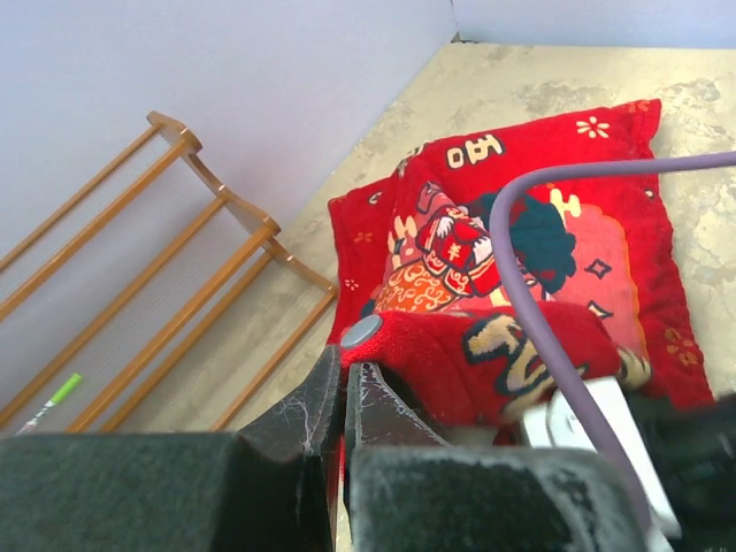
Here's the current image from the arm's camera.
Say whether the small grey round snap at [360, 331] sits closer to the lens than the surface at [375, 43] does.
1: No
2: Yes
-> 2
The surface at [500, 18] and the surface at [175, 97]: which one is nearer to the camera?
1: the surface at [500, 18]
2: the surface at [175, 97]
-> 2
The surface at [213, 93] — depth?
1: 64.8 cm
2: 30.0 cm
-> 1
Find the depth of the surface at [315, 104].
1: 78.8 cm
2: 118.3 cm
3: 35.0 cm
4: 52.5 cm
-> 1
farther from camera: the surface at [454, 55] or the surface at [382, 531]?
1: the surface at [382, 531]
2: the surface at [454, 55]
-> 2
